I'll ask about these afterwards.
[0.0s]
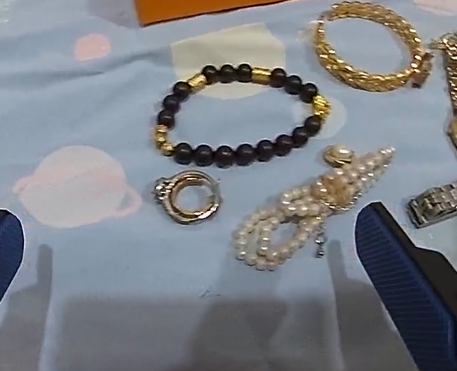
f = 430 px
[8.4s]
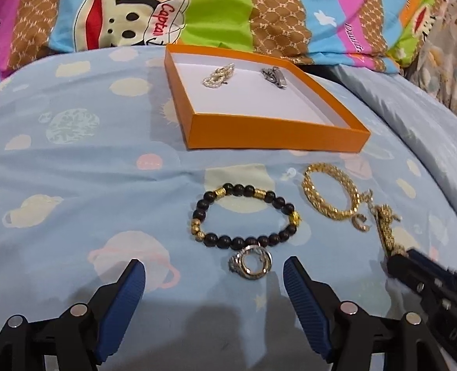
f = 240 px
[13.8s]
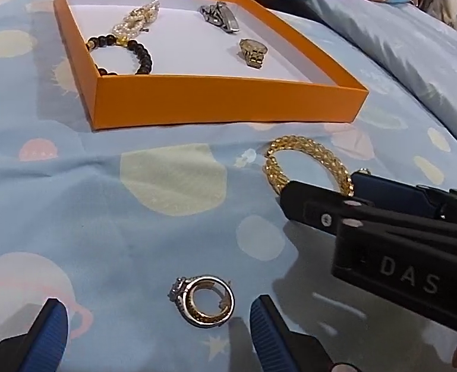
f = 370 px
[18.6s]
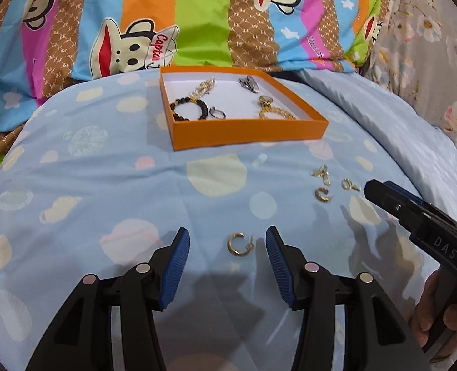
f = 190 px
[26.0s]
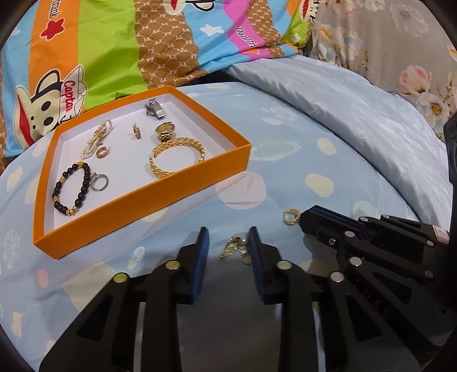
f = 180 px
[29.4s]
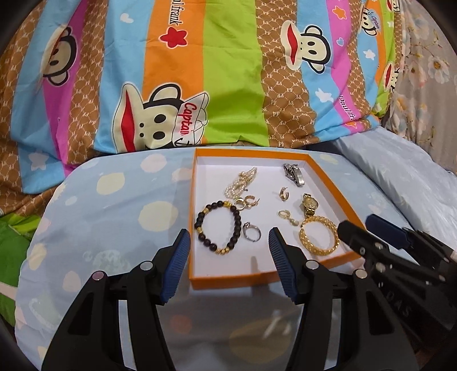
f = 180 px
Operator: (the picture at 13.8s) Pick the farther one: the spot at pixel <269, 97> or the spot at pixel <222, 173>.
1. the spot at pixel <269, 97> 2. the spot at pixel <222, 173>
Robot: 1. the spot at pixel <269, 97>
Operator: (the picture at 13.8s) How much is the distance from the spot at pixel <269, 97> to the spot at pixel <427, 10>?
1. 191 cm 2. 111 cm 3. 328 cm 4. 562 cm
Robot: 2. 111 cm
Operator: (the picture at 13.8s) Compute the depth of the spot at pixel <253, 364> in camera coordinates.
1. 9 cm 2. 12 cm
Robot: 2. 12 cm
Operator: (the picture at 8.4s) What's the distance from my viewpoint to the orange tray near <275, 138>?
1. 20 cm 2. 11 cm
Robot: 1. 20 cm
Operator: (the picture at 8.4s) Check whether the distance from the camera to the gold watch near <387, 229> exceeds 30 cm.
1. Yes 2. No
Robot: 2. No
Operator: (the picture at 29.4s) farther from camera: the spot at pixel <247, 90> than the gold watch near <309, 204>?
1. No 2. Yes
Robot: 2. Yes
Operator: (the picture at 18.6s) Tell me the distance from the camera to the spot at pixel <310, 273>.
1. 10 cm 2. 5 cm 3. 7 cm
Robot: 3. 7 cm
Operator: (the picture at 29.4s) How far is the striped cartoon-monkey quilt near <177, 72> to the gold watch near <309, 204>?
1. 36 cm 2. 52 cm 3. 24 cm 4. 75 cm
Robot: 1. 36 cm
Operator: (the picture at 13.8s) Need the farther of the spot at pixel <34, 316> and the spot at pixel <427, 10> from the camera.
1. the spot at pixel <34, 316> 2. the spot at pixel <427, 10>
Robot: 2. the spot at pixel <427, 10>
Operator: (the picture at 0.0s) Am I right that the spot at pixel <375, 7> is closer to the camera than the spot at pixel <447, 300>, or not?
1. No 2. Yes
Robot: 1. No
